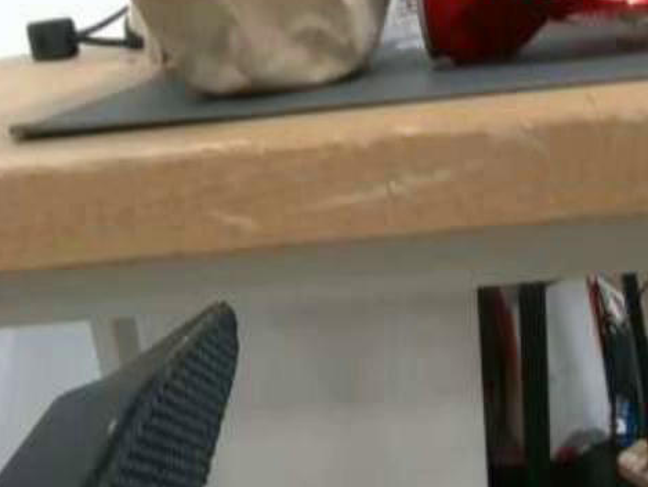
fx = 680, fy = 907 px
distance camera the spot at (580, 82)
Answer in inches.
7.3
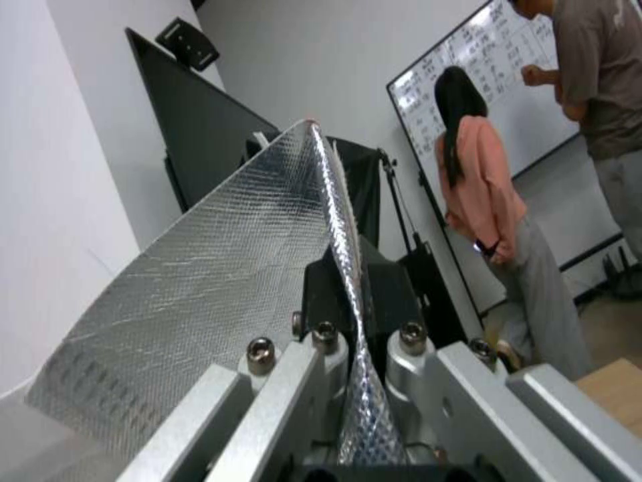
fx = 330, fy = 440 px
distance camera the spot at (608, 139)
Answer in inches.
54.9
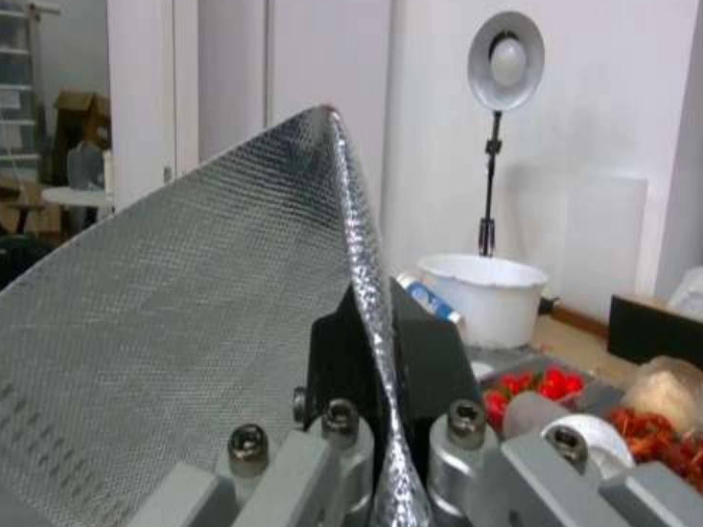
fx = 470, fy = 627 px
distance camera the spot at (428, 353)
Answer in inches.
4.5
